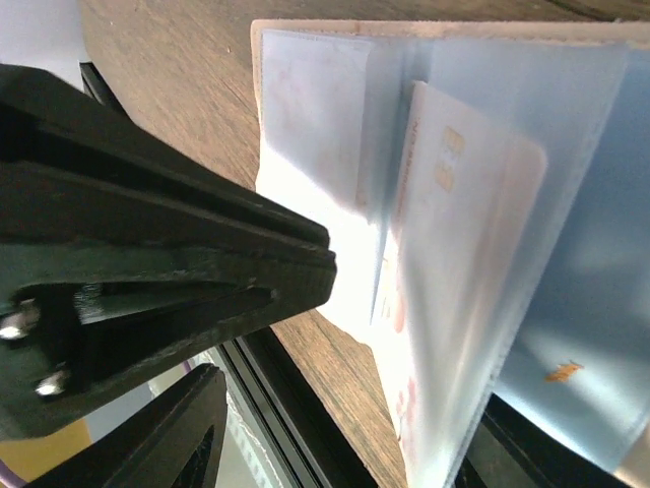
Hey, which is nearer the camera, the point at (562, 231) or the point at (367, 188)?
a: the point at (562, 231)
b: the point at (367, 188)
-> a
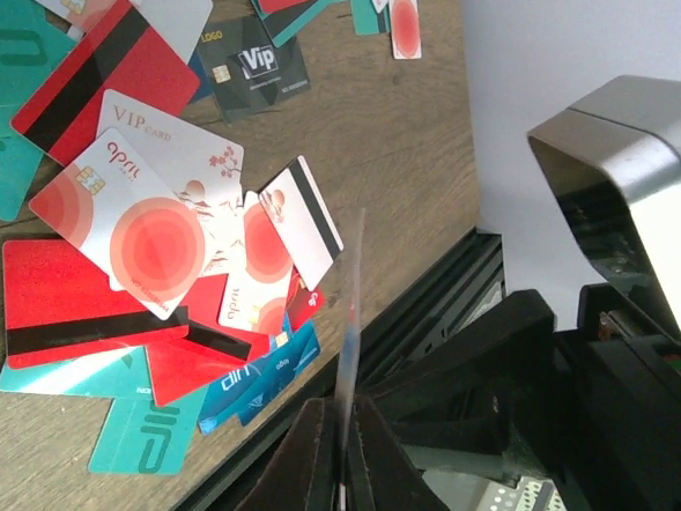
Hey, which is nearer the camera, the point at (164, 148) or the point at (290, 146)?
a: the point at (290, 146)
b: the point at (164, 148)
-> b
